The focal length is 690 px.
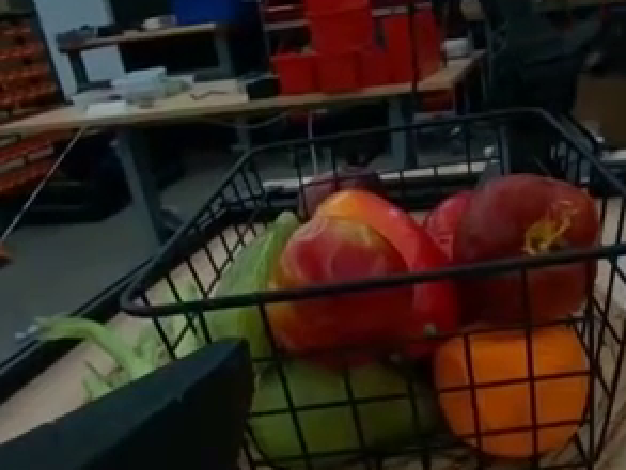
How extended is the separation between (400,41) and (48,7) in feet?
14.438

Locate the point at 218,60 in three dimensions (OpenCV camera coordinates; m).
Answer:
(-0.632, -1.231, 5.145)

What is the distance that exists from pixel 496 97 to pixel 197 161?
474.1 cm

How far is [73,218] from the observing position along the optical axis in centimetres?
514.5

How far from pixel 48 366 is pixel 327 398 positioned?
14.00 inches

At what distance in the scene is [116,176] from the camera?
17.036ft

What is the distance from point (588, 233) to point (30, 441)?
29.2 centimetres

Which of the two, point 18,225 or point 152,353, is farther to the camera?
point 18,225

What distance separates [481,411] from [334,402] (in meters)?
0.068

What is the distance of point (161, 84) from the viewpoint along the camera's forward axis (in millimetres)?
3285

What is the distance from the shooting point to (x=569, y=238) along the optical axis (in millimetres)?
315

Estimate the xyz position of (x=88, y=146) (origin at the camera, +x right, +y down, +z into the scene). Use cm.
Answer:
(-155.1, -62.6, 531.8)

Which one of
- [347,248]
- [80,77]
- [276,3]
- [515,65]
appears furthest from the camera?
[80,77]

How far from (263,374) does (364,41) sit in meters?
2.185

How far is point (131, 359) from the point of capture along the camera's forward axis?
18.58 inches

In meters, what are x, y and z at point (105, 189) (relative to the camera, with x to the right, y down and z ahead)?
(-1.379, -0.310, 5.096)

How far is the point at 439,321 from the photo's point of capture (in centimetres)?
33.3

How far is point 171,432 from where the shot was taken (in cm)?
8.4

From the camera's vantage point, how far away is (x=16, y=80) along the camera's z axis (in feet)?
18.077

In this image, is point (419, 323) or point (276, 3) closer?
point (419, 323)

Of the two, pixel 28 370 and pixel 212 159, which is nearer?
pixel 28 370

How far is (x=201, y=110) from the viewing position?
9.153 feet

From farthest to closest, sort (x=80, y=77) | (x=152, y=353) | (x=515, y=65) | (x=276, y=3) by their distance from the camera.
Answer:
(x=80, y=77), (x=276, y=3), (x=515, y=65), (x=152, y=353)
